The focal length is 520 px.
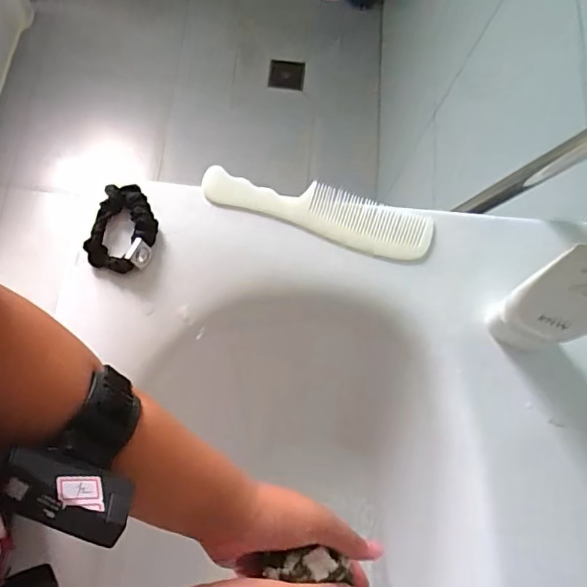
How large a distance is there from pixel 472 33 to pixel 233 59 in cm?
70.7

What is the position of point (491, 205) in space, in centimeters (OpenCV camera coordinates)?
(19.4, -8.8, 57.5)

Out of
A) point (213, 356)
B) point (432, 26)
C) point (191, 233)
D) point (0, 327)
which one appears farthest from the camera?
point (432, 26)

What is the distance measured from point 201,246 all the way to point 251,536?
0.257 m

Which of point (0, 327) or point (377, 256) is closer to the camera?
point (0, 327)

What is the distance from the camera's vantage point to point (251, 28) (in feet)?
5.340

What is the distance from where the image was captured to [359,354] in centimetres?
53.3

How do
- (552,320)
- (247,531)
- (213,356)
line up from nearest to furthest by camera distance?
(247,531) < (552,320) < (213,356)

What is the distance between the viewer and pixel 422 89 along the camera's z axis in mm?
1511

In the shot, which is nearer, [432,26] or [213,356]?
[213,356]

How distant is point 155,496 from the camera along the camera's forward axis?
0.325 meters

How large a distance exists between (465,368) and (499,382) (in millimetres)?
28

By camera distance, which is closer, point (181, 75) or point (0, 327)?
point (0, 327)

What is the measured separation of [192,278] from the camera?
18.61 inches

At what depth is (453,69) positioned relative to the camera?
145.1 cm

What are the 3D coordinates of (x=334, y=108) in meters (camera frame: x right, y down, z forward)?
(0.108, -0.549, 1.623)

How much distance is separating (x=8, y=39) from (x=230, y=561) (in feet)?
5.725

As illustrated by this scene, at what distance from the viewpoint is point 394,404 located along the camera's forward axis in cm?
53.4

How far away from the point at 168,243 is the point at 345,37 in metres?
1.344

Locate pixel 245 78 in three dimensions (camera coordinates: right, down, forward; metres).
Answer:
(-0.167, -0.692, 1.713)

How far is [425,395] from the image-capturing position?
0.520m

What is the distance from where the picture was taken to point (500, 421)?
0.491 metres

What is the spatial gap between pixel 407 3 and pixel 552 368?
4.536 ft
